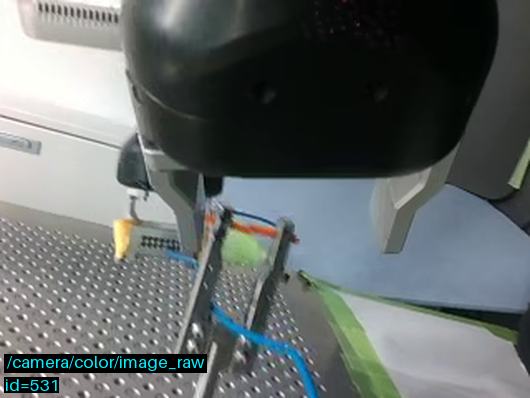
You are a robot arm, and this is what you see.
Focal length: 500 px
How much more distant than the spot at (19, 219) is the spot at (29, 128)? Roughly 0.456m
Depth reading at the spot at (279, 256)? Roughly 0.198m
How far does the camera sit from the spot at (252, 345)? Roughly 0.195m
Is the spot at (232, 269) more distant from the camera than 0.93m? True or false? False
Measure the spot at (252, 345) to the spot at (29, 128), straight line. Roughly 0.980m
